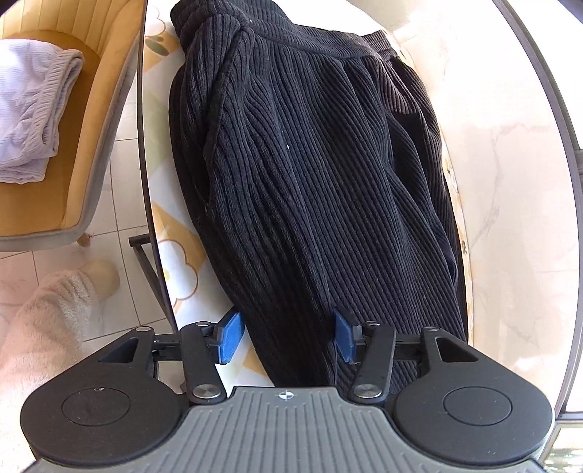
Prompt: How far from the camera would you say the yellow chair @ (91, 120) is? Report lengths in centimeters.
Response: 21.4 centimeters.

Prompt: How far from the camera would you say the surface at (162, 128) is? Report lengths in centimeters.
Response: 13.2 centimeters.

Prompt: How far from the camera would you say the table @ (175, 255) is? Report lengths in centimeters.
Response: 13.4 centimeters.

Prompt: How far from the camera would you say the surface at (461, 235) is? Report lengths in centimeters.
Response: 49.8 centimeters.

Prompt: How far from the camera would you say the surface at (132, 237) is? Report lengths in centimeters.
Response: 67.0 centimeters.

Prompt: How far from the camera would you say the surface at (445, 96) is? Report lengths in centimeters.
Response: 49.3 centimeters.

